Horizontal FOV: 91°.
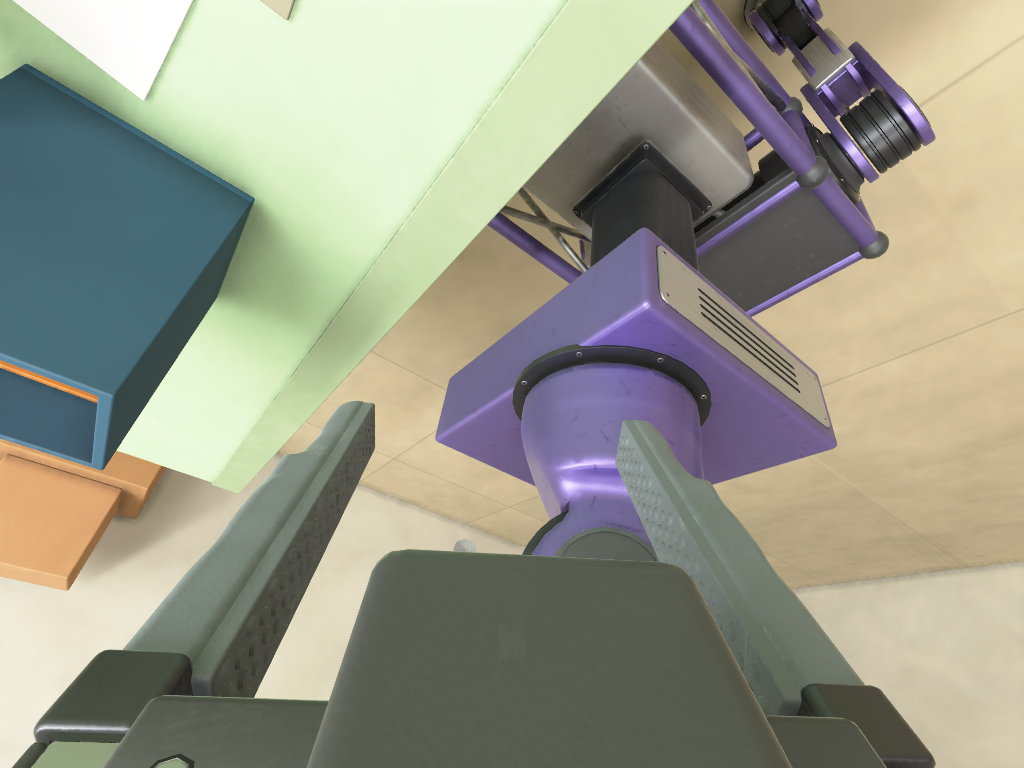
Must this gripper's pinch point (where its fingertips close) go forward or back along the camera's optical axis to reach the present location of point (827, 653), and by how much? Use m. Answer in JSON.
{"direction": "back", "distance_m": 0.087}

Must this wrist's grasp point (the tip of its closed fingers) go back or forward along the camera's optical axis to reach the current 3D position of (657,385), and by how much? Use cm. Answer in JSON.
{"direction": "forward", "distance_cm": 17.7}

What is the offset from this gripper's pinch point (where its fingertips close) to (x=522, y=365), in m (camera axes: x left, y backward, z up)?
(-0.013, -0.244, 0.032)

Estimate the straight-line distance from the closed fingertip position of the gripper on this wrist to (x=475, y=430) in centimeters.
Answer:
30.3

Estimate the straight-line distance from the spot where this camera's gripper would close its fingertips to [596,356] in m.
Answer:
0.204

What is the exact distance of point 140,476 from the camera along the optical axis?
1.974 m

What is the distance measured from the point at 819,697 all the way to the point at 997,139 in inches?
60.07

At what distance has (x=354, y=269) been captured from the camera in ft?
1.753

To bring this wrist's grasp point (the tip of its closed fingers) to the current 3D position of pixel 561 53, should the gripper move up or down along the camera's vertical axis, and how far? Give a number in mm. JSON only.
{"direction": "up", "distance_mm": 241}

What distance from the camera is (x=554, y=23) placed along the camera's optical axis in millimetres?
327

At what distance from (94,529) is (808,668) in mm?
2483

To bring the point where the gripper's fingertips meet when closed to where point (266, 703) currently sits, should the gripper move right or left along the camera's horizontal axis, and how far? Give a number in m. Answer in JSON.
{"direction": "left", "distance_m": 0.022}

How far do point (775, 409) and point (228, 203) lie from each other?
0.499 meters

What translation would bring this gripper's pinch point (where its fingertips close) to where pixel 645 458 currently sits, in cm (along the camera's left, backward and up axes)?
(-4.2, 2.6, -0.4)

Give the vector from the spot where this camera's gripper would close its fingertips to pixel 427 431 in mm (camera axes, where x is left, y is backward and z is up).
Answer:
(407, -2277, -215)

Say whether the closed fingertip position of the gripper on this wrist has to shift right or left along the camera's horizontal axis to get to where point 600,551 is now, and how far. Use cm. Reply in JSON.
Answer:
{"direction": "right", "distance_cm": 5.5}

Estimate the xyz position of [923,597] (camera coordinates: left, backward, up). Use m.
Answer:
(-2.503, -3.055, -1.299)

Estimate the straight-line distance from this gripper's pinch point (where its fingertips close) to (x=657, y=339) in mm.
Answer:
204

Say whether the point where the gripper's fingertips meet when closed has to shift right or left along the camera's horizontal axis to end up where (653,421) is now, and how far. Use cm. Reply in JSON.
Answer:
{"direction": "right", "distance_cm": 9.7}

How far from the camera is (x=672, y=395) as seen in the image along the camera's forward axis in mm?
346
